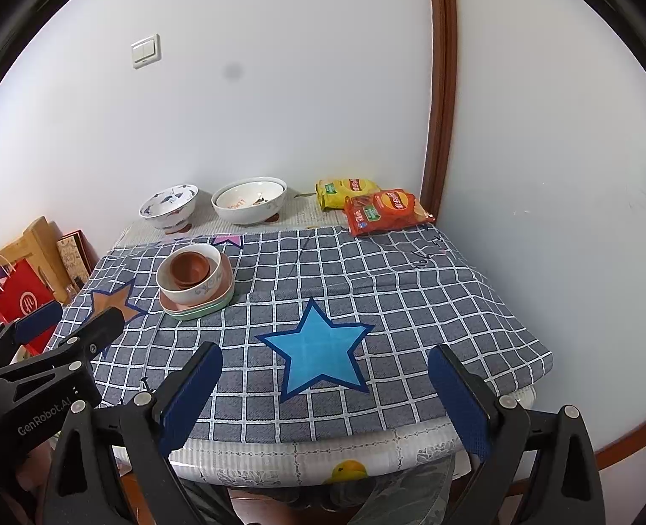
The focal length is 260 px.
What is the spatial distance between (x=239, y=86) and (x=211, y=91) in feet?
0.255

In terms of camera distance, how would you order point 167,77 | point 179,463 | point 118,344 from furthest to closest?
point 167,77 → point 118,344 → point 179,463

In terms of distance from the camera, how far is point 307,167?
72.0cm

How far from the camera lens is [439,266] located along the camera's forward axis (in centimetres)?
46.1

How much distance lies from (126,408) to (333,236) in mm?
530

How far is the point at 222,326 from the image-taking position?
1.296 feet

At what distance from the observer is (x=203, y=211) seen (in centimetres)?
70.8

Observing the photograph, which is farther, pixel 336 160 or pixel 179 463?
pixel 336 160

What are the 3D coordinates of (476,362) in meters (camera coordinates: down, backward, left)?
(0.144, -0.314, -0.224)

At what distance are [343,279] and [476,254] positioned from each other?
0.403m

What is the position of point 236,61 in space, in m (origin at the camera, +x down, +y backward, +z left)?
(-0.526, -0.503, 0.224)

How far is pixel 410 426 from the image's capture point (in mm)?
264

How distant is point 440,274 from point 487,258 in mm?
225

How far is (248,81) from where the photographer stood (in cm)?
54.6

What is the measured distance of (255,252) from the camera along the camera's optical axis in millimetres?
539

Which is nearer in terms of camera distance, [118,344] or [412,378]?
[412,378]

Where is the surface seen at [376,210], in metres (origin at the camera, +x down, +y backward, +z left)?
(-0.115, -0.563, -0.118)

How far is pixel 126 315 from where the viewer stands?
39.9cm

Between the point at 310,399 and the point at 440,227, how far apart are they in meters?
0.694

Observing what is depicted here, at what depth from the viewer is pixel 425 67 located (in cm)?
55.1

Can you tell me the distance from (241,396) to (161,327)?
20.2 centimetres

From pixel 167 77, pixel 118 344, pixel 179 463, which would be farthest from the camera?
pixel 167 77

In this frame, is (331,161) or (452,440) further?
(331,161)
